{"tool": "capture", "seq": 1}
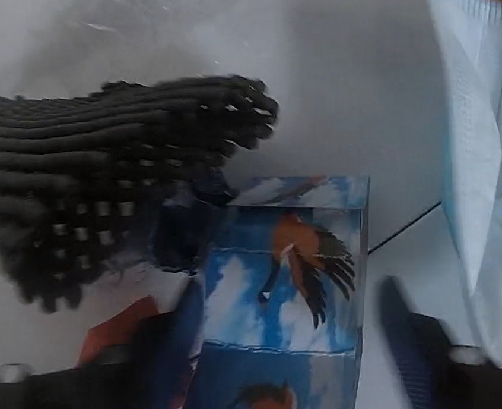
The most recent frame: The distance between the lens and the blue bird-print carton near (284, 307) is 4.3 inches.
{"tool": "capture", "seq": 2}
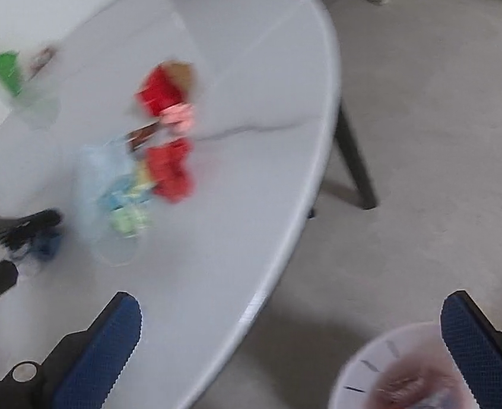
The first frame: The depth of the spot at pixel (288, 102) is 6.5 inches.
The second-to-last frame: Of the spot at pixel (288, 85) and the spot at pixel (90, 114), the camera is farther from the spot at pixel (288, 85).
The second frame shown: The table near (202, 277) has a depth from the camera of 12.9 inches.
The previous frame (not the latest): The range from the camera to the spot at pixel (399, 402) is 4.7 inches.
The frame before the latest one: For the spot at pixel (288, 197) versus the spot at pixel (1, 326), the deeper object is the spot at pixel (1, 326).
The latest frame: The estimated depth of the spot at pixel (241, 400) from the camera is 38.5 inches.
